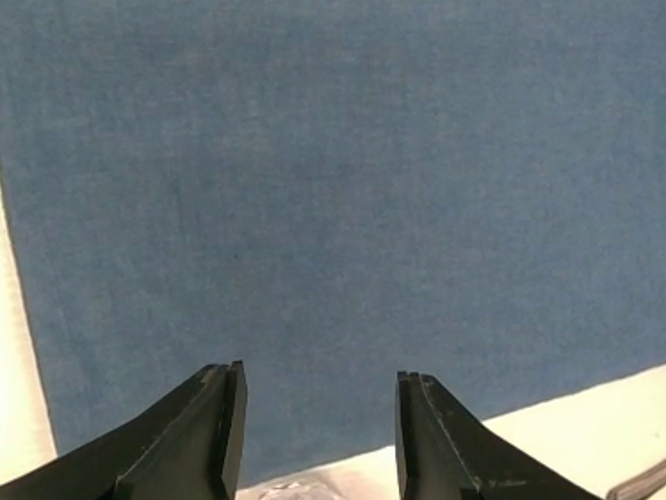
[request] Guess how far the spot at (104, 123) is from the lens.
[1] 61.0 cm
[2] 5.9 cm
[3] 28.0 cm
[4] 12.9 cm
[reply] 3
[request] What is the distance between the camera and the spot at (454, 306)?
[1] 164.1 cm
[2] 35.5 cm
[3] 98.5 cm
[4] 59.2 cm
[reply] 2
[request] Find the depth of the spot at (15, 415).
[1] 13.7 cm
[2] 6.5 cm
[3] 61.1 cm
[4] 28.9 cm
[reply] 4
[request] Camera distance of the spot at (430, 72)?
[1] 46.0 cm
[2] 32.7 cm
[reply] 2
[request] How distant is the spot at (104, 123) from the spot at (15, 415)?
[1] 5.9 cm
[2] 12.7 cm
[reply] 2
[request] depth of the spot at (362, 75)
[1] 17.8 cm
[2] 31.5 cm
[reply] 2
